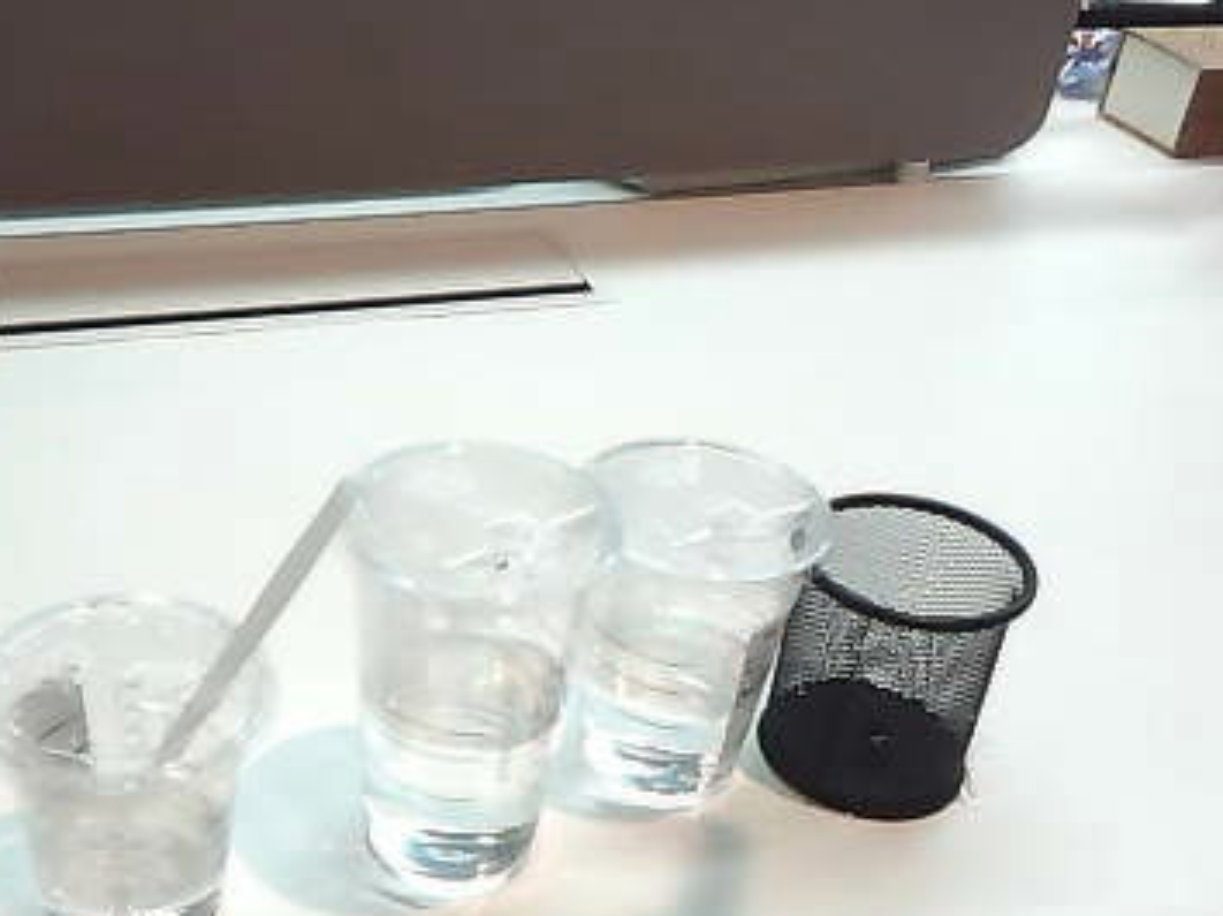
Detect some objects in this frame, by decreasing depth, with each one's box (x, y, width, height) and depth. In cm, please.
black mesh pen holder: [760, 494, 276, 325], 58.9 cm
clear plastic cup: [563, 439, 266, 370], 56.7 cm
clear plastic cup: [345, 442, 267, 460], 50.1 cm

